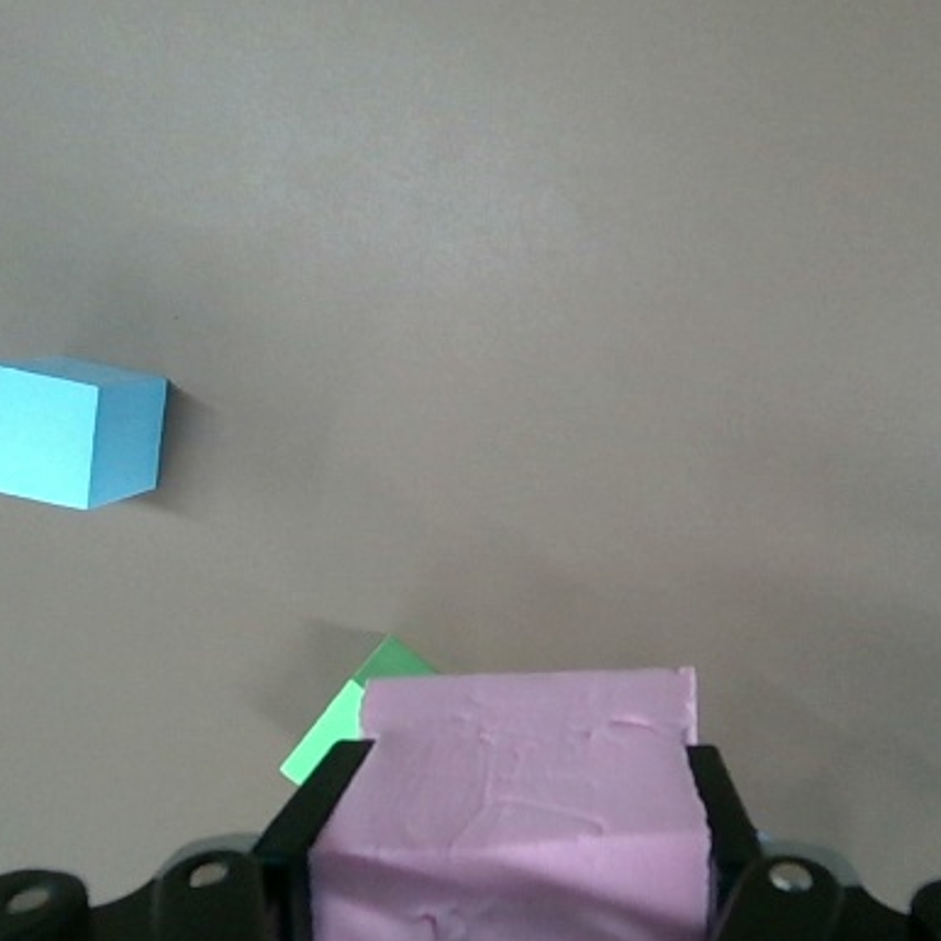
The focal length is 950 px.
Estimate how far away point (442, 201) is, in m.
0.457
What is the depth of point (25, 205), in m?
0.476
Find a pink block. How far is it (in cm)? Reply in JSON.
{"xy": [513, 856], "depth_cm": 12.7}
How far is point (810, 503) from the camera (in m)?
0.463
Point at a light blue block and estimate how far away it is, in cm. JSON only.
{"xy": [69, 430], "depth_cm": 42.9}
